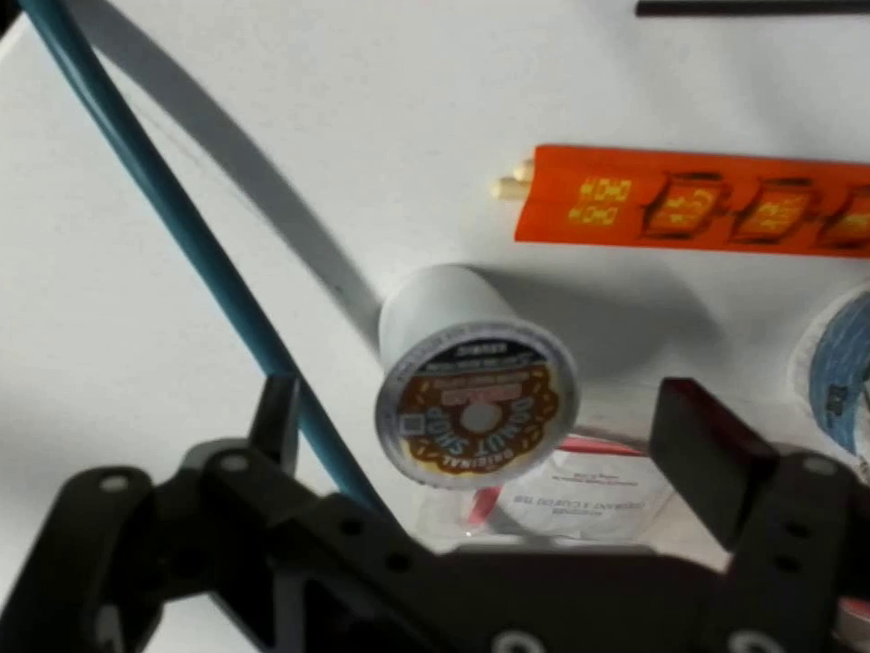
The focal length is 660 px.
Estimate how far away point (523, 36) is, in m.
0.16
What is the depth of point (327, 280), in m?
0.19
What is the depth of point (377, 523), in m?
0.09
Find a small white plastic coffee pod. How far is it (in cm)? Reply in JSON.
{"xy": [476, 384], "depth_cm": 15.2}
